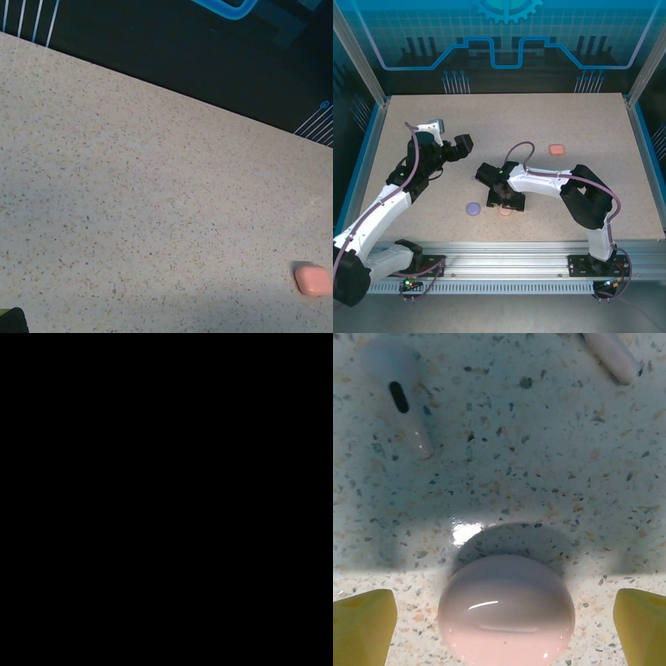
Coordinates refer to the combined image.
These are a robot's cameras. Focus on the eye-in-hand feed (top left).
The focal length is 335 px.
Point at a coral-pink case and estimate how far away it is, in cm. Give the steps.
Location: (312, 280)
Edge pixels: (314, 265), (314, 296)
Size in pixels = 296 - 265 = 31 px
Actual size ≈ 4.4 cm
Distance from the camera = focal length * actual size / size in pixels = 335 * 4.4 / 31 = 47.5 cm
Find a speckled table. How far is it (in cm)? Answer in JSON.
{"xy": [123, 189], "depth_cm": 40.7}
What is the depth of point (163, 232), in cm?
40.4
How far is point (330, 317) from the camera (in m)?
0.474
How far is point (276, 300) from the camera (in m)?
0.438
